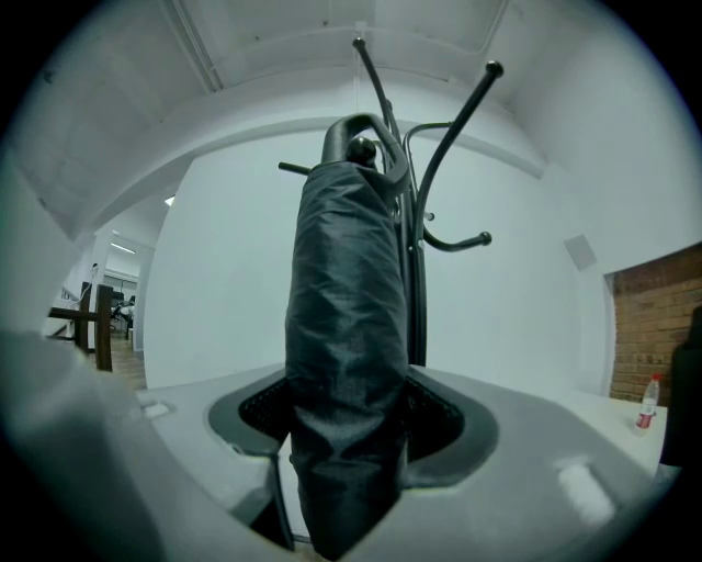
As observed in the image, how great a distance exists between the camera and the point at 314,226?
0.289 ft

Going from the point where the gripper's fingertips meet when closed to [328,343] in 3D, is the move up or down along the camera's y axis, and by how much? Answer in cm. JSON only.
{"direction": "up", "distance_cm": 2.4}

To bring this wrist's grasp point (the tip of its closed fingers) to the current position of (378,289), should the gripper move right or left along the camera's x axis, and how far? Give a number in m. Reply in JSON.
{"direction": "right", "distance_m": 0.021}

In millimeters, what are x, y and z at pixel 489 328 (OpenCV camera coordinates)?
(507, 178, 495)

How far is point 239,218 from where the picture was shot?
0.590 meters

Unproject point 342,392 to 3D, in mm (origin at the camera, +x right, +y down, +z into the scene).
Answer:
(-4, 52, 68)

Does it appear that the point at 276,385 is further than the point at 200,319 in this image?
No

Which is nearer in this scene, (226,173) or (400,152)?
(400,152)

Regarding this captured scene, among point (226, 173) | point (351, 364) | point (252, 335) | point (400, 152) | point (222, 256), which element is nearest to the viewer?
point (351, 364)

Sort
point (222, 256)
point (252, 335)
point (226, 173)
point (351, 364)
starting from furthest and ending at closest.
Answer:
point (226, 173)
point (222, 256)
point (252, 335)
point (351, 364)

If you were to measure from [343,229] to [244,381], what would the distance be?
92 mm

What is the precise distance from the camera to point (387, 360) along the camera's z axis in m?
0.076

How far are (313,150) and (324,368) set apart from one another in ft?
2.976

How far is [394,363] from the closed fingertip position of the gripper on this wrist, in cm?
4.2

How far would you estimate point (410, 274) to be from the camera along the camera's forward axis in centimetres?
18.3

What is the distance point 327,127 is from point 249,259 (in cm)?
80.8

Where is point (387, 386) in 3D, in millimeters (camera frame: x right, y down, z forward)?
(18, 54, 75)

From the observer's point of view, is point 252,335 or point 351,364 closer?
point 351,364

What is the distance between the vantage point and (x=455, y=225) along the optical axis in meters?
0.582

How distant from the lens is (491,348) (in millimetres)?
479

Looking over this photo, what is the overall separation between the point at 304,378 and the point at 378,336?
0.138 feet

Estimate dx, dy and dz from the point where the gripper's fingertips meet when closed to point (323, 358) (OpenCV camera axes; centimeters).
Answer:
(-0.6, -1.7, -3.6)

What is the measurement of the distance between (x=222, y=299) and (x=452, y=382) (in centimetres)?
69.9

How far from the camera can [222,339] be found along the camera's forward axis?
0.490m

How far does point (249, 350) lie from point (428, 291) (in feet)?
2.086

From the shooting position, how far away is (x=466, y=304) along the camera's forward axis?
0.514 m

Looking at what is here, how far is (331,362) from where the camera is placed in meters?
0.069
